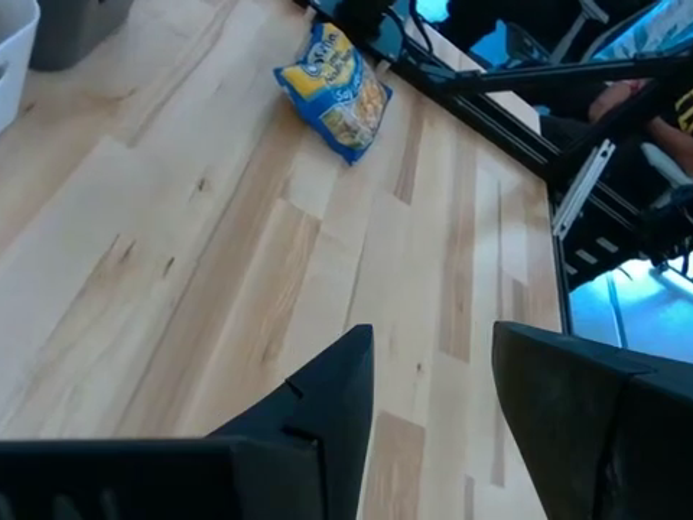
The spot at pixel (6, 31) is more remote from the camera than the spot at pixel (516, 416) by 205 millimeters.
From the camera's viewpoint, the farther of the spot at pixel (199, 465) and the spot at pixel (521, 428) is the spot at pixel (521, 428).
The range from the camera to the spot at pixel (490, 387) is 434 millimeters.
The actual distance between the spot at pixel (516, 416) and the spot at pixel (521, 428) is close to 3 millimeters.
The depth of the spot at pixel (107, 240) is 321 millimeters.
